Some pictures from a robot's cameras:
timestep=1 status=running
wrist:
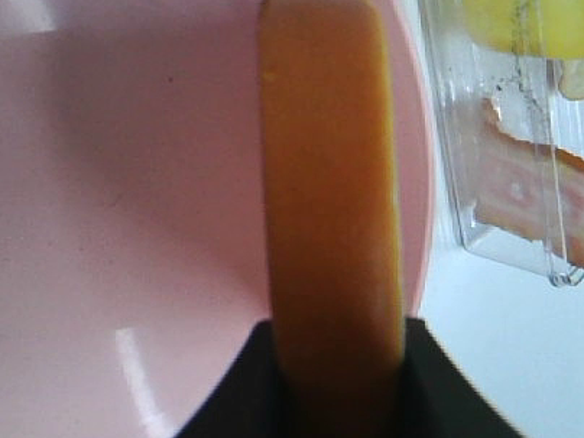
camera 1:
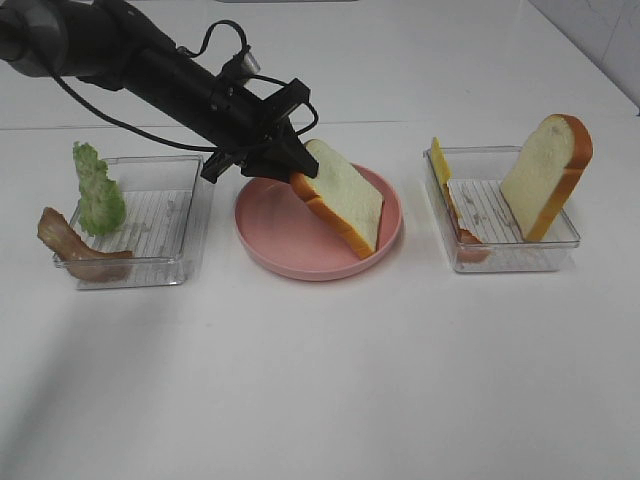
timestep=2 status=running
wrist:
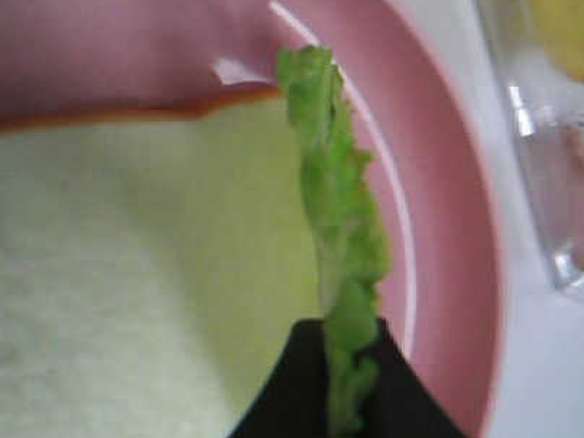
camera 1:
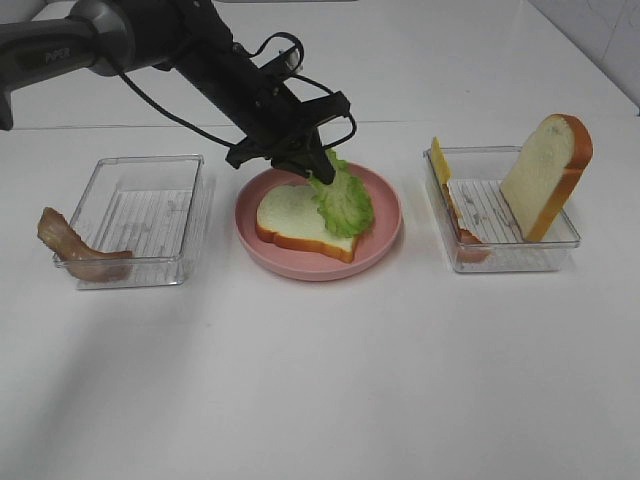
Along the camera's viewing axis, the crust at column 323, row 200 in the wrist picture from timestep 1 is nine centimetres out.
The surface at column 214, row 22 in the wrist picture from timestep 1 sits twenty centimetres from the camera.
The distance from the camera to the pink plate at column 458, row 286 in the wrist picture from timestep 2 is twenty-one centimetres.
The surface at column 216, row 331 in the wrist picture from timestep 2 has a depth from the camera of sixteen centimetres.
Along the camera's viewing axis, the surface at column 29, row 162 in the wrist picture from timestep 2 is fourteen centimetres out.
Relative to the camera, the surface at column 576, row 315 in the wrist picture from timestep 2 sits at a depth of twenty-nine centimetres.
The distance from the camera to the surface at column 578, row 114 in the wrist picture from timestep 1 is thirty-eight centimetres.
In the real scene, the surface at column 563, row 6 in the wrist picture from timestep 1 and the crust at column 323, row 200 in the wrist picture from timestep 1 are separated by eighteen centimetres, point to point.
